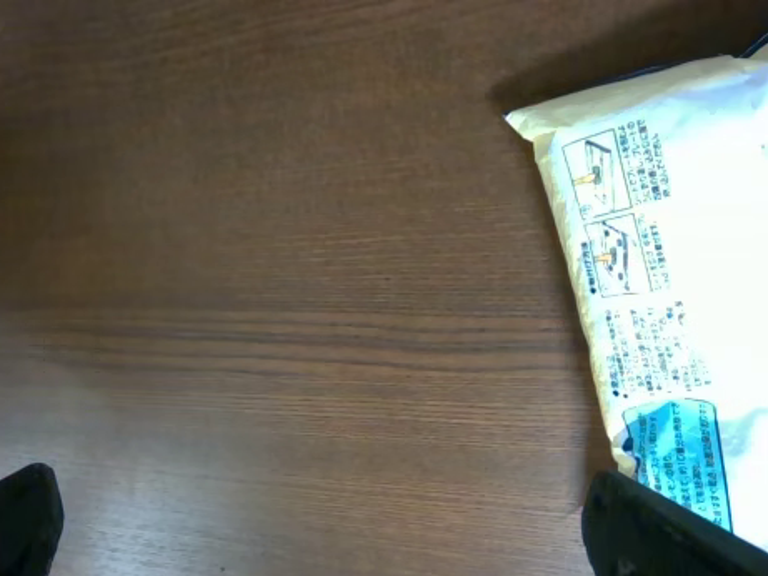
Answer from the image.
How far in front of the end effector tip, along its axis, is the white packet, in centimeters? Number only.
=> 13.3
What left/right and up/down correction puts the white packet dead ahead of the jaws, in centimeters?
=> right: 14.0, up: 3.7
